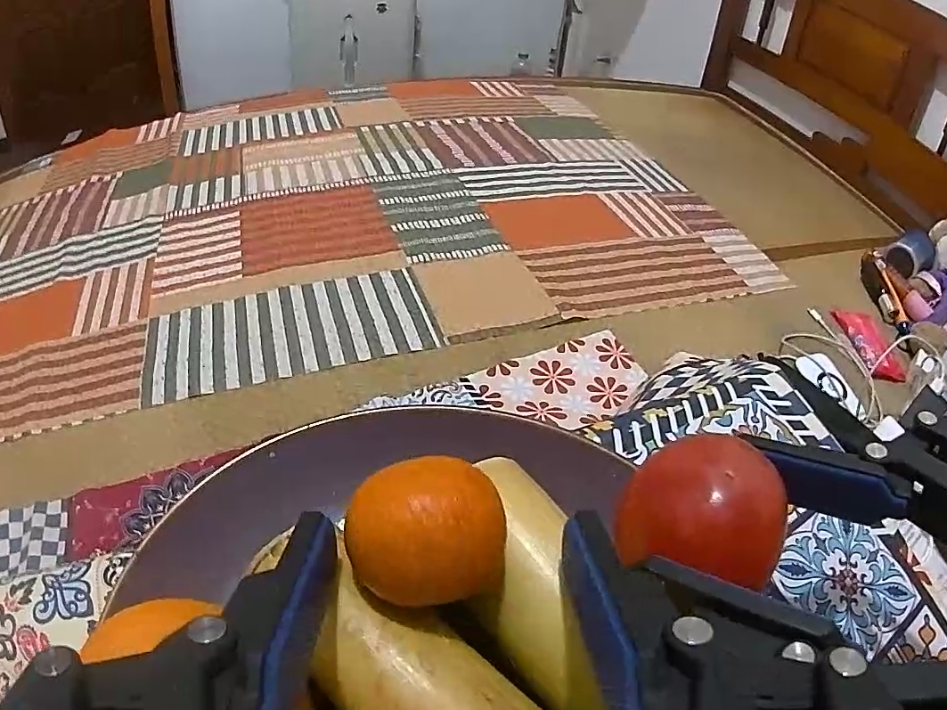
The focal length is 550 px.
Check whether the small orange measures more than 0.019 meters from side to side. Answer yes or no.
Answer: yes
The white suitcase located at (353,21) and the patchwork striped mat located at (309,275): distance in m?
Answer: 1.128
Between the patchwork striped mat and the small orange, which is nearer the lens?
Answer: small orange
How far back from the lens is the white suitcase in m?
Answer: 1.256
